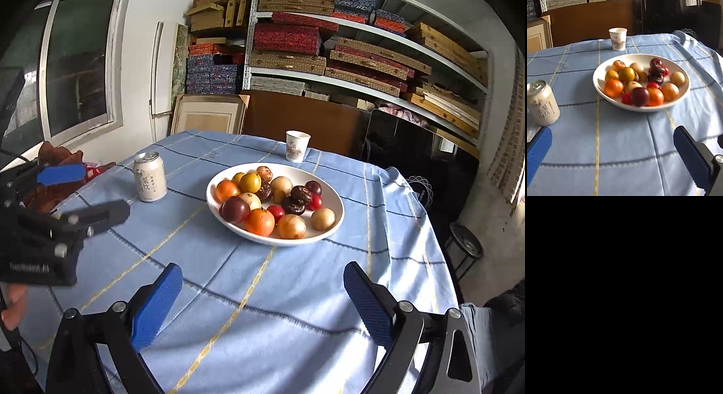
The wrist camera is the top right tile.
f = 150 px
- Which object has the greater depth, the worktop seen at [614, 157] or the paper cup seen at [618, 39]?
1: the worktop
2: the paper cup
- 2
- Width of the paper cup seen at [618, 39] please.
1: 2.4 in
2: 4.3 in
3: 7.7 in
- 1
